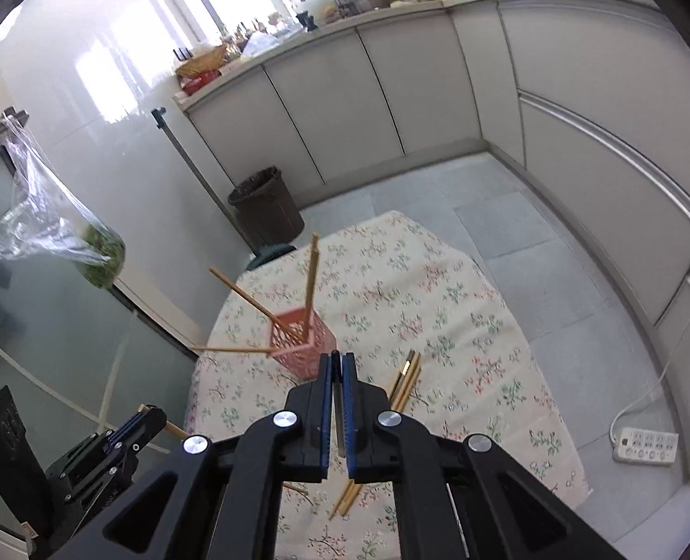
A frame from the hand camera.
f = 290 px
1. Quick one: the spot at pixel <337, 481> nearer the lens than the spot at pixel <342, 87>? Answer yes or no.
Yes.
2. Quick one: the spot at pixel <177, 160> nearer the lens than the spot at pixel <111, 151>? Answer yes or no.
No.
3. Quick one: the spot at pixel <352, 144> nearer the lens than the spot at pixel <448, 425>? Answer yes or no.
No.
